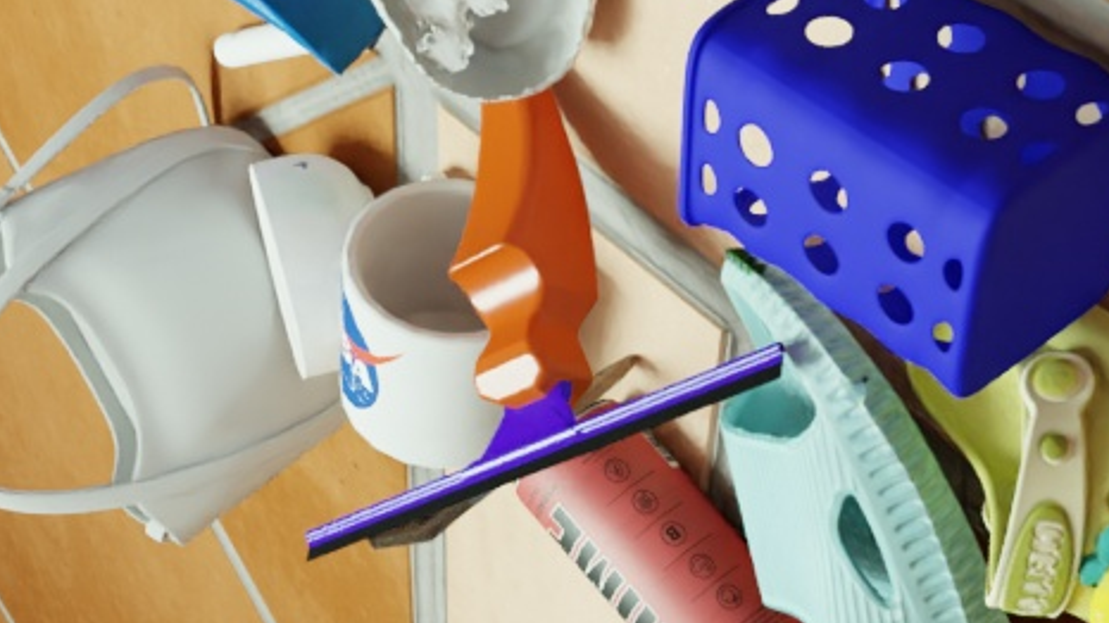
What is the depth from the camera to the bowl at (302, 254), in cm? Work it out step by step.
Edges: (288, 154), (336, 373)
Actual size parallel to the image plane: about 10.6 cm
Apparent size = sqrt((336 - 288)^2 + (373 - 154)^2) = 224 px
Focal length: about 2180 px
Depth = focal length * actual size / apparent size = 2180 * 10.6 / 224 = 103.2 cm
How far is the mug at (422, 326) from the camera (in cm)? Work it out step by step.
Edges: (401, 185), (439, 475)
Actual size parallel to the image plane: about 12.8 cm
Apparent size = sqrt((439 - 401)^2 + (475 - 185)^2) = 292 px
Depth = focal length * actual size / apparent size = 2180 * 12.8 / 292 = 95.6 cm
